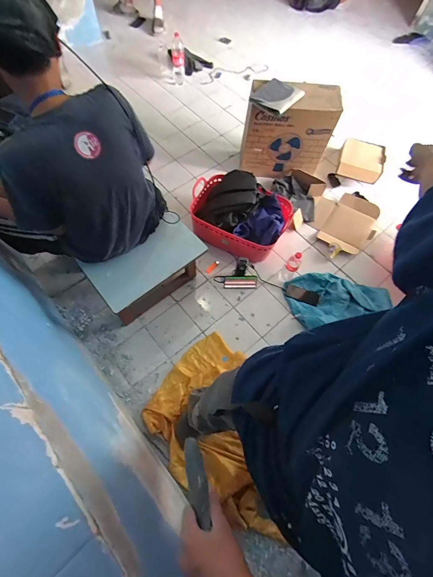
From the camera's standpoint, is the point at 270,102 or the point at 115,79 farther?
the point at 115,79

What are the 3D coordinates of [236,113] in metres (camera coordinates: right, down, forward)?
(0.142, -1.271, 2.098)

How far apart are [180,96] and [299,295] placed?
173.4cm

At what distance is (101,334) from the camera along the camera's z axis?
1356 millimetres

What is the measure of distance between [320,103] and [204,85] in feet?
3.745

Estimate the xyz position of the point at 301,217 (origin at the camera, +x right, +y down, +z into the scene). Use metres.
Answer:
(0.489, -0.412, 1.691)

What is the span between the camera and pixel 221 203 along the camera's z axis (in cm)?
150.8

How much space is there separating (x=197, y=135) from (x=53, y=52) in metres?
1.428

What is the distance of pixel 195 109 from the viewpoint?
2.092 m

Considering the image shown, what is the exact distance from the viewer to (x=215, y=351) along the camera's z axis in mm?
1377

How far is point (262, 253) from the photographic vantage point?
4.814 ft

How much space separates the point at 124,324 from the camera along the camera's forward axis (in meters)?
1.383

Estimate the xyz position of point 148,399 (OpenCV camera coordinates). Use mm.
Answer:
(-290, 471, 1244)

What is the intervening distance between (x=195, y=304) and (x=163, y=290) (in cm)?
17.5

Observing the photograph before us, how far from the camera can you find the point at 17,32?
2.050 ft

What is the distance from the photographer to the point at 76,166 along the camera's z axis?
0.772 m

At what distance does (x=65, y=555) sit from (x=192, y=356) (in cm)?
100.0

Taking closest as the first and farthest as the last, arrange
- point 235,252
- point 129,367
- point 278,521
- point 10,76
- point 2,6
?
point 278,521
point 2,6
point 10,76
point 129,367
point 235,252

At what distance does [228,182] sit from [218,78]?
53.14 inches

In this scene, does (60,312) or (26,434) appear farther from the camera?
(60,312)

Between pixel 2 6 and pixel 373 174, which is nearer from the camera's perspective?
pixel 2 6

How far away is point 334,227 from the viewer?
1.718 m

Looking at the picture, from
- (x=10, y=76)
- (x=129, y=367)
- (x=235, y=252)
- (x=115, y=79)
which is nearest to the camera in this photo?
(x=10, y=76)
